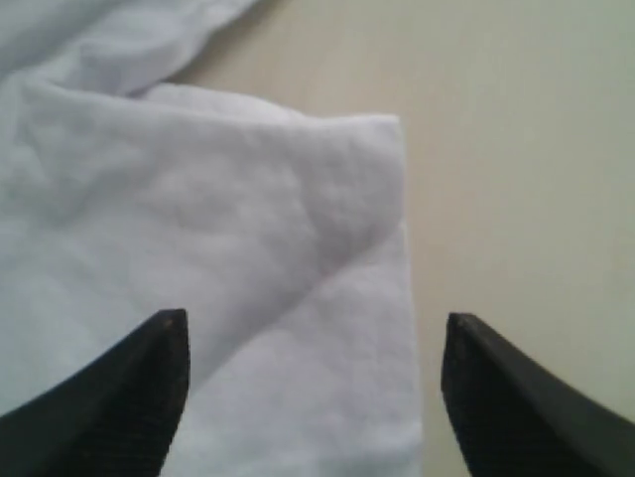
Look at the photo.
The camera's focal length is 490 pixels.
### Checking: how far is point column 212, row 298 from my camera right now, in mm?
Estimated at 169 millimetres.

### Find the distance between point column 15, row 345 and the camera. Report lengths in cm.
Maybe 17.7 centimetres.

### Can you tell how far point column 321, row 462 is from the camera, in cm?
Its depth is about 17.7 centimetres.

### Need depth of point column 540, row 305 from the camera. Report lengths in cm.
About 16.8 centimetres.

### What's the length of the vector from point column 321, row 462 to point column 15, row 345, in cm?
Looks like 11.8 centimetres.

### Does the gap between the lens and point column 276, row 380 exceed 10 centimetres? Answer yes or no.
yes

